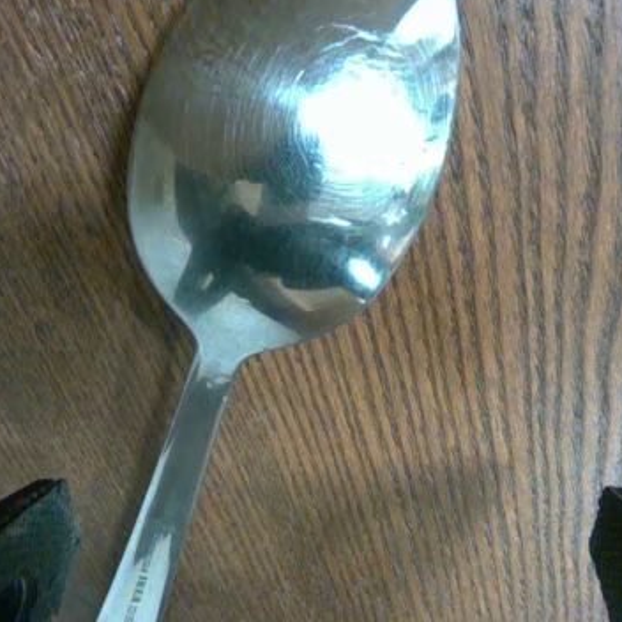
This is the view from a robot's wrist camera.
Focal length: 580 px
- Estimate the left/right move needed to align the gripper with the spoon @ (292, 133). Report lengths in centimetres.
- 0.5 cm left.
- Along the gripper's pointing direction, how far is the fingertip plane from the spoon @ (292, 133)? Report lengths in centimetres.
- About 1.5 cm.
- In the image, to point at the spoon @ (292, 133), up or down for the end effector?
- Up.
